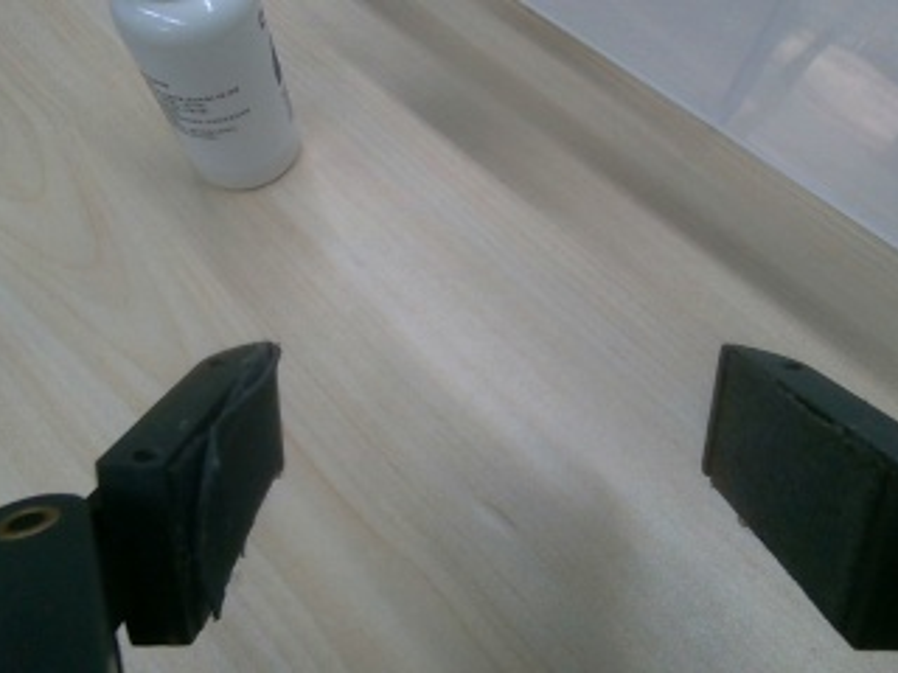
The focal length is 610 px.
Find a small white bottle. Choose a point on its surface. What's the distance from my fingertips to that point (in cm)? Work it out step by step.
Where the fingertips would meet: pixel (485, 371), depth ~ 11.2 cm
Small white bottle: pixel (200, 40), depth ~ 12.5 cm
Forward = object depth - fingertip depth = 12.5 - 11.2 = 1.3 cm
Right of the fingertips ~ -5.7 cm
Down from the fingertips ~ -6.8 cm
Straight-line distance = sqrt(forward**2 + right**2 + down**2) = sqrt(1.3**2 + (-5.7)**2 + (-6.8)**2) = 9.0 cm
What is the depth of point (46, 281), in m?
0.157
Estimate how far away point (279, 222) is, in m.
0.163
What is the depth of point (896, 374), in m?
0.143
